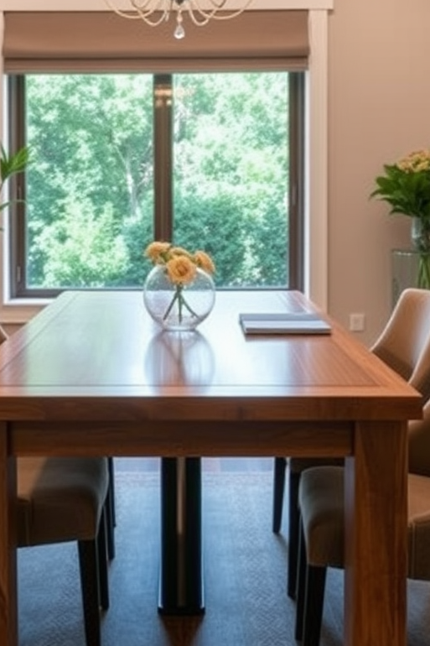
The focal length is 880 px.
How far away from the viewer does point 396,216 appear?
4.87m

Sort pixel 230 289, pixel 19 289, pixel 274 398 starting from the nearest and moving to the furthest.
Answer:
pixel 274 398 → pixel 230 289 → pixel 19 289

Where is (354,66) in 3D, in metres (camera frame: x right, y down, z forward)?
(0.76, -1.41, 4.75)

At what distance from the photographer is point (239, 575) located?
2.86 m

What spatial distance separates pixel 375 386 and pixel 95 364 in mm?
653

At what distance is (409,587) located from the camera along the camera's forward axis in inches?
112

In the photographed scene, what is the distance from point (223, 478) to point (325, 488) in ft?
5.50

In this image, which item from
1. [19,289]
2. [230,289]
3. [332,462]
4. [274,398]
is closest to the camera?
[274,398]

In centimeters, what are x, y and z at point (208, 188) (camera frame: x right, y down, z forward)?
(-4, -77, 498)

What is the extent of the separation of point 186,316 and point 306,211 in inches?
95.5

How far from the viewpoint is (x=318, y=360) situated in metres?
2.13

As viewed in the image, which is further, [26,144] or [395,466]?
[26,144]

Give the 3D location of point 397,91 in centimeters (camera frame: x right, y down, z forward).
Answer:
(100, -127, 478)

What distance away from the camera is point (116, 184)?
4928 mm

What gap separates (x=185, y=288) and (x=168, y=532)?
2.31 feet

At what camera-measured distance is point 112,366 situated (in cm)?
204

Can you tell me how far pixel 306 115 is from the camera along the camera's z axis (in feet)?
15.9

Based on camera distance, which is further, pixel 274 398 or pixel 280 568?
pixel 280 568

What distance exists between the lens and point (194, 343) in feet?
7.77

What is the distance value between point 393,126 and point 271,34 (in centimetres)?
84

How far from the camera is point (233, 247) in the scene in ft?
16.5

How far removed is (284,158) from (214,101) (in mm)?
523
